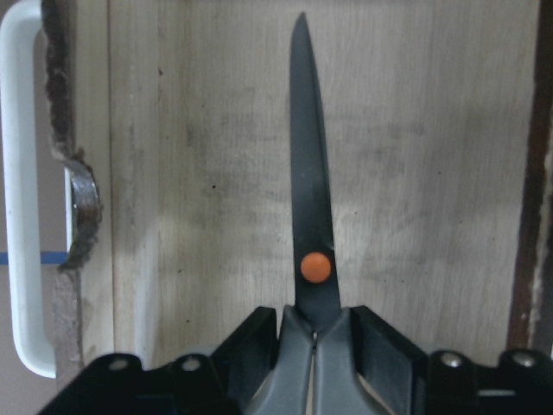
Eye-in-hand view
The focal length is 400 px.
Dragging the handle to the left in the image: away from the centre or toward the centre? away from the centre
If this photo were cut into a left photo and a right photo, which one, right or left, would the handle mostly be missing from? right
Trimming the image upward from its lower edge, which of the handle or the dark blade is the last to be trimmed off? the handle
